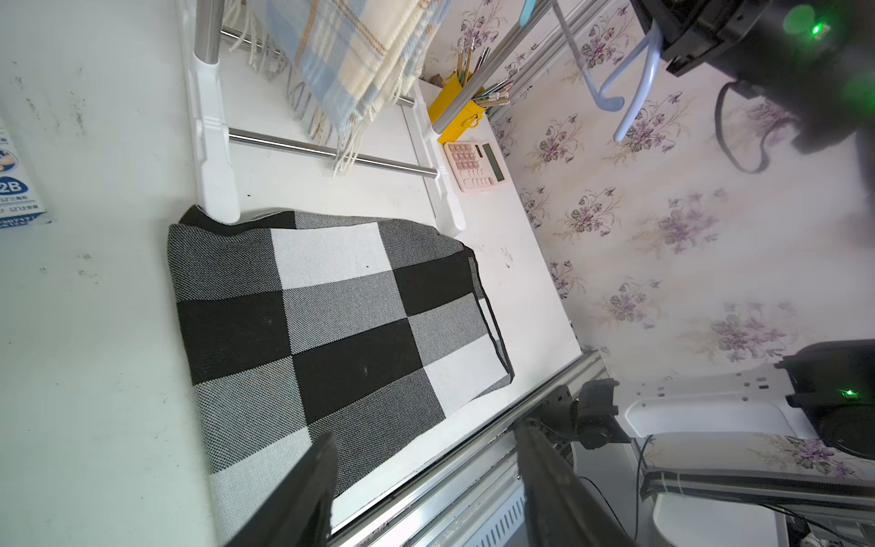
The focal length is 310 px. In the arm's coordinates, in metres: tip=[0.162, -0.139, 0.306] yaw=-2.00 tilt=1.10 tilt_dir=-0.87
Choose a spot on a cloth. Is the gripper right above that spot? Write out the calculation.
Cloth: at (338, 335)
Spot straight below the gripper: (238, 439)
Gap right in the picture ≈ 0.084 m
Gap up in the picture ≈ 0.110 m
Picture right, in the arm's axes = (cos(yaw), sin(yaw)) = (cos(-2.00), sin(-2.00)) = (-0.416, -0.909)
Picture up, in the arm's axes = (-sin(yaw), cos(yaw)) = (0.909, -0.416)
Move = gap right * picture right + gap up * picture up = 0.084 * (-0.416, -0.909) + 0.110 * (0.909, -0.416) = (0.065, -0.122) m
New position = tip + move = (0.162, -0.139) + (0.065, -0.122) = (0.227, -0.261) m
Distance to move = sqrt(0.065^2 + (-0.122)^2) = 0.138 m
Lined up (within 0.02 m)? 0.138 >= 0.02, so no
